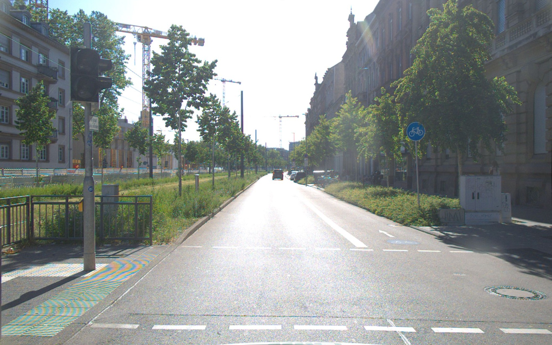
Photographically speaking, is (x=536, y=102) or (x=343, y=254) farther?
(x=536, y=102)

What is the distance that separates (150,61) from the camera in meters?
16.3

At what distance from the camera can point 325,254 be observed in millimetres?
8801

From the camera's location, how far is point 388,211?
17333 mm

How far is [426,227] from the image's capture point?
44.4ft

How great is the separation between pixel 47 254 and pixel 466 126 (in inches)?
481

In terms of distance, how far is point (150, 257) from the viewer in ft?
26.6

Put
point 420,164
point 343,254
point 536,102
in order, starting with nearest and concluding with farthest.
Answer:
point 343,254, point 536,102, point 420,164

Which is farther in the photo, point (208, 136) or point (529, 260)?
point (208, 136)

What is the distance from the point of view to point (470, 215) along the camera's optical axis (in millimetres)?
14391

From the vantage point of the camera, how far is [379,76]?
46931 mm

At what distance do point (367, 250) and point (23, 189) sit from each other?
20116 millimetres

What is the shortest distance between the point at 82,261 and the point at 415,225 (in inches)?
383

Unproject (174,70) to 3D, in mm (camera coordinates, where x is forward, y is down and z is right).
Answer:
(16347, -3341, -3751)

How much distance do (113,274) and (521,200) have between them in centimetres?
1818

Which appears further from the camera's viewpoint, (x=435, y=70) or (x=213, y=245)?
(x=435, y=70)

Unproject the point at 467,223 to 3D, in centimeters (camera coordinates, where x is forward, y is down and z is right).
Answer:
(1423, 158, 574)

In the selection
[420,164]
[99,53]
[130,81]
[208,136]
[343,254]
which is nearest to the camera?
[99,53]

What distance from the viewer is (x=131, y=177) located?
46246mm

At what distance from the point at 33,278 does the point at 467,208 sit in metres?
12.2

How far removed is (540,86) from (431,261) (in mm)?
14329

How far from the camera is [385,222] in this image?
1520 centimetres

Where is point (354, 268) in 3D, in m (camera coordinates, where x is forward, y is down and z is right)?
(7.54, 1.53, 1.20)
